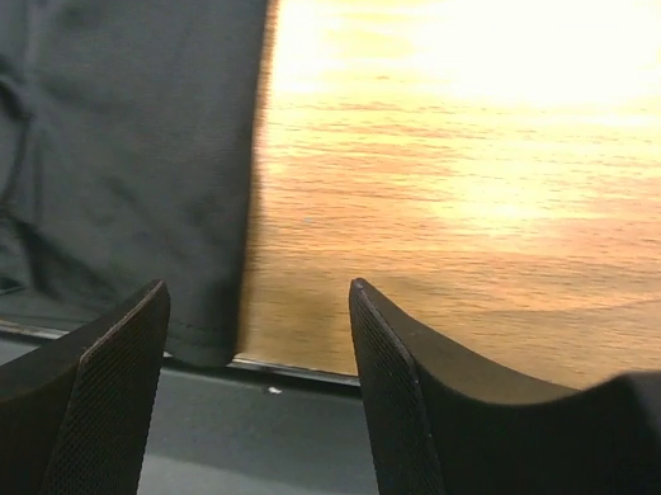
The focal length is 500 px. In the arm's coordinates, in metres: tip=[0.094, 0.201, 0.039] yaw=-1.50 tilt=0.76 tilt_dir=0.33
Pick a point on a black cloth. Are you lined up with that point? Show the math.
Black cloth: pixel (62, 69)
Going straight down, the gripper lands at: (277, 272)
Offset right in the image ≈ -0.074 m
Offset up in the image ≈ 0.071 m
Image right, in the arm's axes = (cos(yaw), sin(yaw)) = (cos(-1.50), sin(-1.50)) = (0.071, -0.997)
Image up, in the arm's axes = (-sin(yaw), cos(yaw)) = (0.997, 0.071)
Move = offset right · image right + offset up · image up = -0.074 · (0.071, -0.997) + 0.071 · (0.997, 0.071) = (0.066, 0.079) m
Target = tip + move = (0.094, 0.201) + (0.066, 0.079) = (0.160, 0.280) m
Length of the move = √(0.066² + 0.079²) = 0.103 m
Lined up (within 0.02 m)? 0.103 ≥ 0.02, so no
